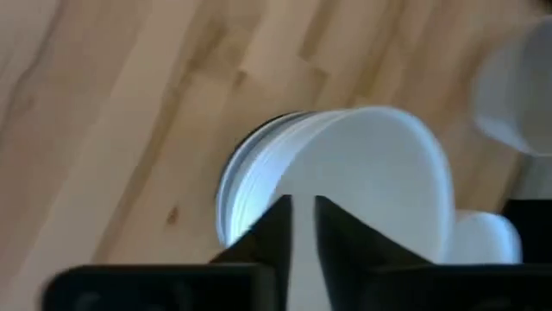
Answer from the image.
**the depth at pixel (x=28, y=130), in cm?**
21.3 centimetres

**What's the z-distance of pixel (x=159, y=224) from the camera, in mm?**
256 millimetres

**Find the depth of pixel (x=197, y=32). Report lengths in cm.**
24.6 centimetres

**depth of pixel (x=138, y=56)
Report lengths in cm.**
23.2 centimetres

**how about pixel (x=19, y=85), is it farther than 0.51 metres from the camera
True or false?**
False

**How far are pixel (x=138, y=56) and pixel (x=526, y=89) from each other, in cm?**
49.2 centimetres

